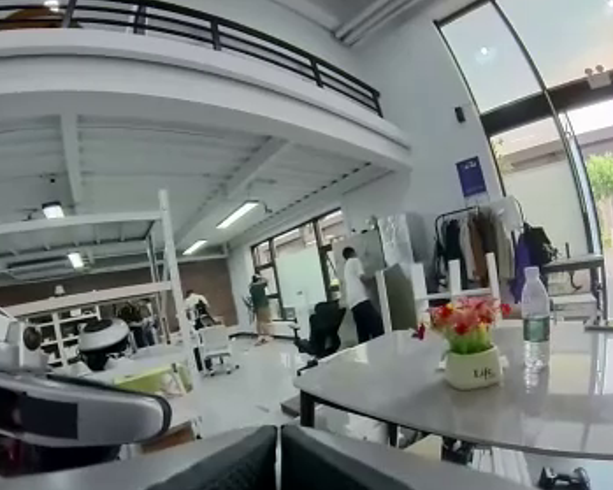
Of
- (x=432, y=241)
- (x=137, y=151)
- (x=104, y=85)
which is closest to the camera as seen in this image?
(x=104, y=85)

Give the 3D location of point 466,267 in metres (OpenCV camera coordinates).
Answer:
(1.838, 0.208, 2.852)

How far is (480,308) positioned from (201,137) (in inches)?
111.52

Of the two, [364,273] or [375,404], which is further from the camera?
[364,273]

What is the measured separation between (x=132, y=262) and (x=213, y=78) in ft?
13.181

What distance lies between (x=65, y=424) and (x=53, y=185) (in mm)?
3488

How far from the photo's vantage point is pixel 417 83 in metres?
3.636

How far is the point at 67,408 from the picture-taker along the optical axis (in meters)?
0.081

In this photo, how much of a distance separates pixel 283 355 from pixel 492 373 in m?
4.400

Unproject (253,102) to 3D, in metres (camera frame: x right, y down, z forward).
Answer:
(-0.406, -1.179, 2.083)

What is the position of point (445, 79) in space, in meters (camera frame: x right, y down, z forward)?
(1.929, -2.332, 3.336)

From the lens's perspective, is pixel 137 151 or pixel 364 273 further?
pixel 364 273

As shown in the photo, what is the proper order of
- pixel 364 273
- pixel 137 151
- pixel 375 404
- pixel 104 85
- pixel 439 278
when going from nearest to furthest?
pixel 375 404
pixel 104 85
pixel 137 151
pixel 439 278
pixel 364 273

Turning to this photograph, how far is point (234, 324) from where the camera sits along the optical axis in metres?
5.535

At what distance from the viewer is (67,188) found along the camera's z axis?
7.829ft

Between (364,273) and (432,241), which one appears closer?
(432,241)

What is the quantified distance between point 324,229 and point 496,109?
134.52 inches

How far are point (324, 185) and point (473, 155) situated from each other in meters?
2.532

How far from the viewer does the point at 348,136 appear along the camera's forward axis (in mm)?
2892

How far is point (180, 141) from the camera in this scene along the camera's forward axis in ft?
8.287

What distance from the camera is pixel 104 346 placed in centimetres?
114.5

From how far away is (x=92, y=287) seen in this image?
394.7 cm

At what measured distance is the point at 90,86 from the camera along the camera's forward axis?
1253 mm
